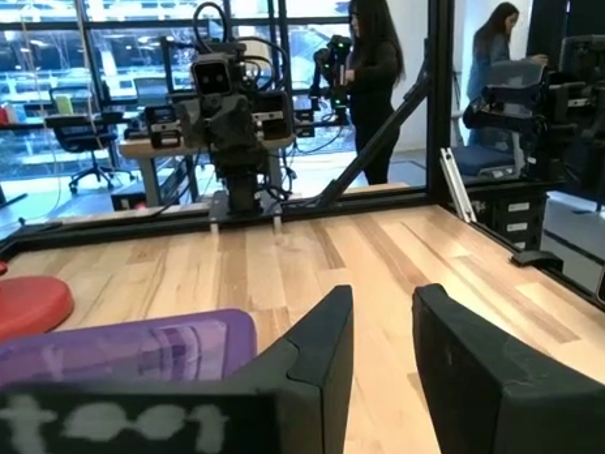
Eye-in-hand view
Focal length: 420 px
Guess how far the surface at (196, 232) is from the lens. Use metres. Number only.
0.748
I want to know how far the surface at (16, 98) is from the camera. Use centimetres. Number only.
414.2
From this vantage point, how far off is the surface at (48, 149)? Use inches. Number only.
166.5
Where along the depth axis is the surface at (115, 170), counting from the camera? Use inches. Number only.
167.1
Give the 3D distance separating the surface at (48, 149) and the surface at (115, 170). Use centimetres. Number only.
62.7
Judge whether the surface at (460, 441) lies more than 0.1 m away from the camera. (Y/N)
N
